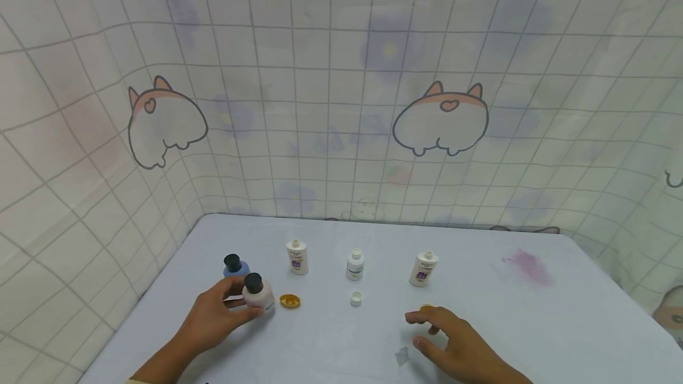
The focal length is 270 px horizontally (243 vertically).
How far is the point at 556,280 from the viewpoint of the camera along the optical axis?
1.935 feet

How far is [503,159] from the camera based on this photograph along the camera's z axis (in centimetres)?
62.2

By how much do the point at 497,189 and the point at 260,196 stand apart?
616 mm

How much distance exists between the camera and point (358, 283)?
0.584m

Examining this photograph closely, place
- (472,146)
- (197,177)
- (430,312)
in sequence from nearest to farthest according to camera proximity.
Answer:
(430,312), (472,146), (197,177)

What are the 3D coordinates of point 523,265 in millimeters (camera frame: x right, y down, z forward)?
(429, 192, 631)

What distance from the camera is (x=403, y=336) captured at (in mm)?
488

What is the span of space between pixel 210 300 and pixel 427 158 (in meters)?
0.532

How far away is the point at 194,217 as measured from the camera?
710 mm

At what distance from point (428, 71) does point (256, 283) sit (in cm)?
53.3

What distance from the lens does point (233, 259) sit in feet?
1.695

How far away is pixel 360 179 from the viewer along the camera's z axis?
672 millimetres

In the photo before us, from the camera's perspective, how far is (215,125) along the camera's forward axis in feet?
1.914

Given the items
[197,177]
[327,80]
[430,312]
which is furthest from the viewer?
[197,177]

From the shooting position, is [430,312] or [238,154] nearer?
[430,312]

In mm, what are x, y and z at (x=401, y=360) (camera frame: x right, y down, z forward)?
(102, 325, 461)

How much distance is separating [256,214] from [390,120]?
0.463 metres

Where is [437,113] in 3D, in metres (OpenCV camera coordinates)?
(0.198, -0.184, 0.554)

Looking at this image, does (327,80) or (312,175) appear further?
(312,175)

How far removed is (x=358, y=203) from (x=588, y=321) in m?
0.552

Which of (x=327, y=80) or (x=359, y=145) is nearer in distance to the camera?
(x=327, y=80)

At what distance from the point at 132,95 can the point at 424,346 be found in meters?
0.649

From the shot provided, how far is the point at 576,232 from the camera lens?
727 millimetres
